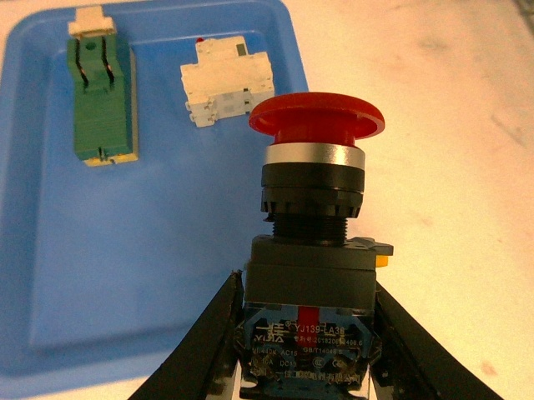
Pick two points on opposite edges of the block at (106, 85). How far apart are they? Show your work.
Physical span ≈ 5.1 cm
Edges: (74, 88), (135, 83)
Span in the image = sqrt((135 - 74)^2 + (88 - 83)^2) = 61 px
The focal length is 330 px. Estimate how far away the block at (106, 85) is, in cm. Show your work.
Distance from the camera = focal length * physical span / span in the image = 330 * 5.1 / 61 = 27.6 cm
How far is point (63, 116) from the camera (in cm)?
30.6
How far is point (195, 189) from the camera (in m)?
0.285
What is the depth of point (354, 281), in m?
0.080
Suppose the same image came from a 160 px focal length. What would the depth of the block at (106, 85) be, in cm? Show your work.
Distance from the camera = focal length * physical span / span in the image = 160 * 5.1 / 61 = 13.4 cm
